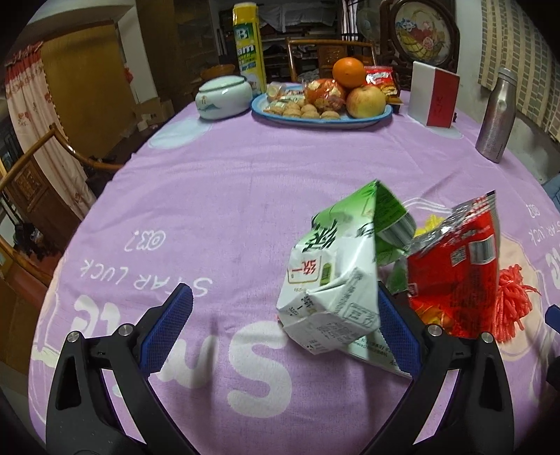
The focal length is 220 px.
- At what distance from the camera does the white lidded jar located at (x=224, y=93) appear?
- 39.5 cm
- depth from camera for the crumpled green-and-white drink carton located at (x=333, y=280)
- 7.4 cm
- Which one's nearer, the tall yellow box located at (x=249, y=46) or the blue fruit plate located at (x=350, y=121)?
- the blue fruit plate
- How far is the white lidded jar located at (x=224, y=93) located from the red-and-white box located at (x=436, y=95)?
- 46.0 cm
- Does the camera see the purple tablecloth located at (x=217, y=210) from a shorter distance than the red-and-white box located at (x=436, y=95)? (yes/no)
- yes
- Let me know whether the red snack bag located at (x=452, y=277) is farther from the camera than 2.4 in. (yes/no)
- yes
